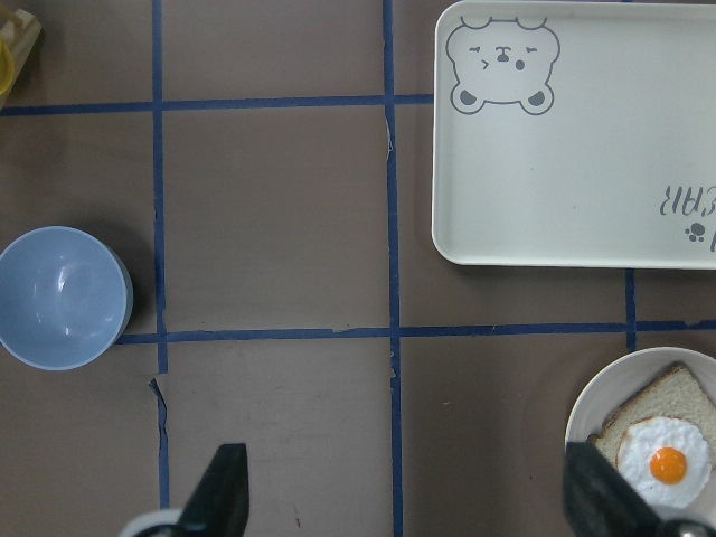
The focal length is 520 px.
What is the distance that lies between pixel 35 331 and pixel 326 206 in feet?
1.027

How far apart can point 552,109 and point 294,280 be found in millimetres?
314

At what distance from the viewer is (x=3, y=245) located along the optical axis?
0.537m

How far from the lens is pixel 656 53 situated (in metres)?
0.524

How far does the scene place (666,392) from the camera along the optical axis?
0.508 metres

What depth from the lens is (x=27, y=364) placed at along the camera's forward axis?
1.758 ft

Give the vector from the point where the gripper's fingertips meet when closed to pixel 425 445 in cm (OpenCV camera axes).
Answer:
(5.3, 12.1, 36.9)

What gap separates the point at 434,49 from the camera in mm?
531

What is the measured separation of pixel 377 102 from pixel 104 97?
0.927ft

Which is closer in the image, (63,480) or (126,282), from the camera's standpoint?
(126,282)

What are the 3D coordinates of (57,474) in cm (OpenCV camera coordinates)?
(-31.4, 21.1, 53.4)

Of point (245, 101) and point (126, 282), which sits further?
point (245, 101)

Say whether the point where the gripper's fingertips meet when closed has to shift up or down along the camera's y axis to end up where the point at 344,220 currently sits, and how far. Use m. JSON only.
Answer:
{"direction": "up", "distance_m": 0.108}

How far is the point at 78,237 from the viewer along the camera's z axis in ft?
1.620

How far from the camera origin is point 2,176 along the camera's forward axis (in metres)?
0.538

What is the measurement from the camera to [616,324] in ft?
1.731

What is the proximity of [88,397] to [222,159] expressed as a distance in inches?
11.09

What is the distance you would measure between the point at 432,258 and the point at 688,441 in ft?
0.992

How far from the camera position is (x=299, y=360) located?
532 millimetres

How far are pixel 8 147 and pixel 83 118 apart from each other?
0.278 ft

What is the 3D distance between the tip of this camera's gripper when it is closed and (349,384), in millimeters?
376

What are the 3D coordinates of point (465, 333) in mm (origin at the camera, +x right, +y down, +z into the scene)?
(107, 65, 529)

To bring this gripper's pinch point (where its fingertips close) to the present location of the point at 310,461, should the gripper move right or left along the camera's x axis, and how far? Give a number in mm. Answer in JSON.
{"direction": "left", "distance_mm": 64}

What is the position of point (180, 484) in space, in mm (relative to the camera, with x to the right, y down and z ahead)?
(-185, 220, 533)
